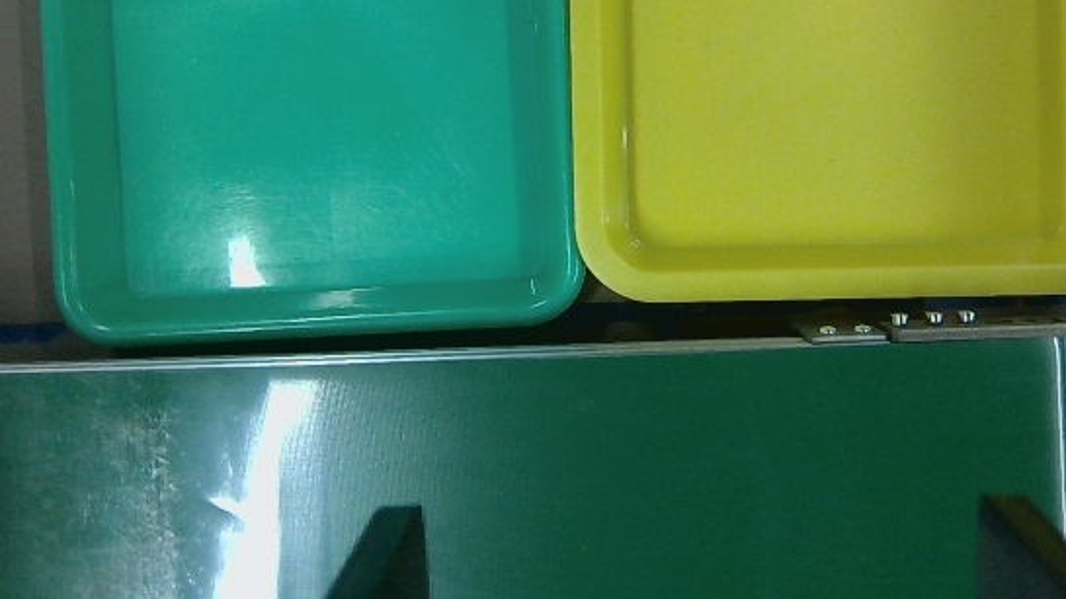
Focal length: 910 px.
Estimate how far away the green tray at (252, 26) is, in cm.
43.4
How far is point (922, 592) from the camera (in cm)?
38.2
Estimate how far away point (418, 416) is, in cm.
38.6
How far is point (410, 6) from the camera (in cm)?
45.1
